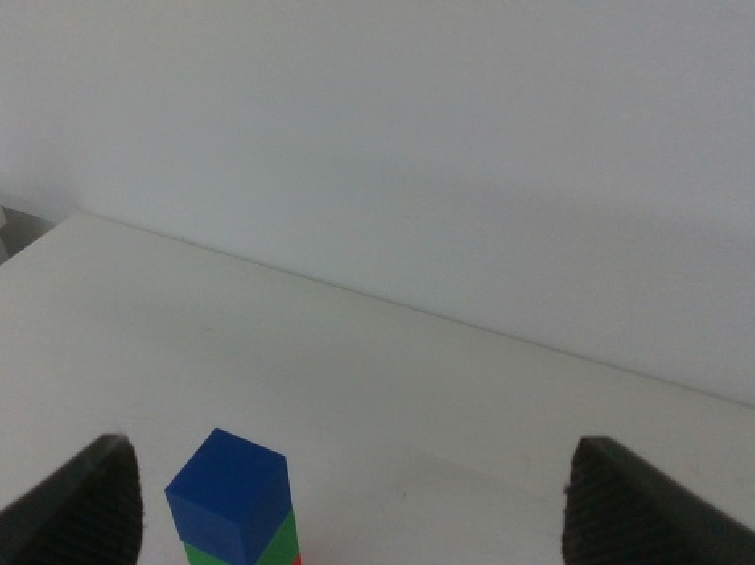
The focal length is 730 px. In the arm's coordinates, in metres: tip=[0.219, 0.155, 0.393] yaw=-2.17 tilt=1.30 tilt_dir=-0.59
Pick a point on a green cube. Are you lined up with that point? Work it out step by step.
Green cube: pixel (271, 554)
Where the gripper would land if lowered vertically: below the image
Offset right in the image ≈ -0.047 m
Offset up in the image ≈ 0.171 m
Image right, in the arm's axes = (cos(yaw), sin(yaw)) = (cos(-2.17), sin(-2.17)) = (-0.564, -0.826)
Image up, in the arm's axes = (-sin(yaw), cos(yaw)) = (0.826, -0.564)
Move = offset right × image right + offset up × image up = -0.047 × (-0.564, -0.826) + 0.171 × (0.826, -0.564) = (0.168, -0.058) m
New position = tip + move = (0.219, 0.155) + (0.168, -0.058) = (0.387, 0.097) m
Distance to move = √(0.168² + (-0.058)²) = 0.178 m
Lined up (within 0.02 m)? 0.178 ≥ 0.02, so no
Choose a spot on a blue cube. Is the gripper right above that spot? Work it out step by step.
Blue cube: pixel (224, 486)
Where the gripper would land if lowered vertically: below the image
Offset right in the image ≈ -0.068 m
Offset up in the image ≈ 0.175 m
Image right, in the arm's axes = (cos(yaw), sin(yaw)) = (cos(-2.17), sin(-2.17)) = (-0.564, -0.826)
Image up, in the arm's axes = (-sin(yaw), cos(yaw)) = (0.826, -0.564)
Move = offset right × image right + offset up × image up = -0.068 × (-0.564, -0.826) + 0.175 × (0.826, -0.564) = (0.183, -0.043) m
New position = tip + move = (0.219, 0.155) + (0.183, -0.043) = (0.402, 0.112) m
Distance to move = √(0.183² + (-0.043)²) = 0.188 m
Lined up (within 0.02 m)? 0.188 ≥ 0.02, so no
